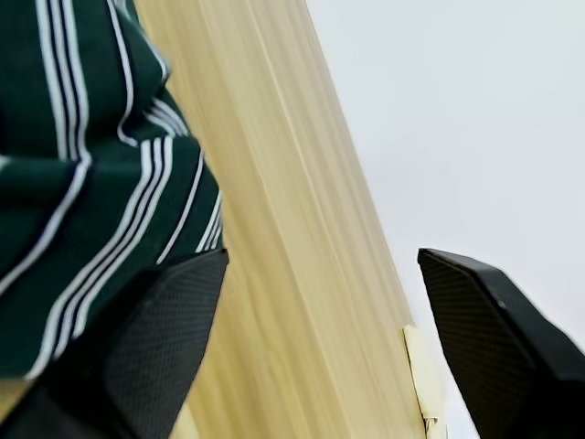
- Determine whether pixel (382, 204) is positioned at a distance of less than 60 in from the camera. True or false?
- True
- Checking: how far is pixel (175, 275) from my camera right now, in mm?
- 67 mm
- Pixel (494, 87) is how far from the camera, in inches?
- 19.9 in
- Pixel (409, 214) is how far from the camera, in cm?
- 58.3 cm
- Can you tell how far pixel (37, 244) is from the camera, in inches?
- 3.9 in
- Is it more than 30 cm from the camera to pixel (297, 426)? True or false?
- False
